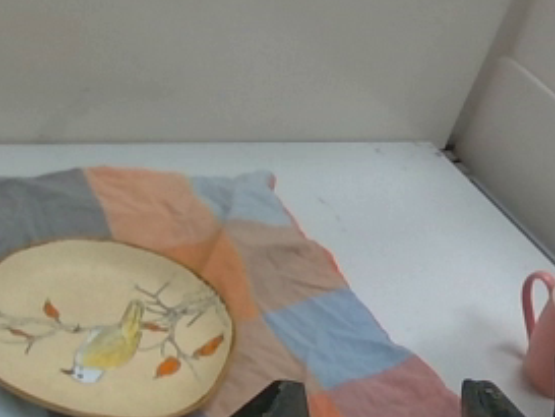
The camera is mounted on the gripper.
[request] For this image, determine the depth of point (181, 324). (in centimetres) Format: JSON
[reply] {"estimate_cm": 66.6}
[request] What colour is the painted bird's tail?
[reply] Yellow
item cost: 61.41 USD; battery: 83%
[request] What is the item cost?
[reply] 61.41 USD
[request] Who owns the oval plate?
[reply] I can't tell who owns the plate from the photo.
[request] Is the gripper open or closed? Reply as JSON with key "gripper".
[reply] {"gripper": "open"}
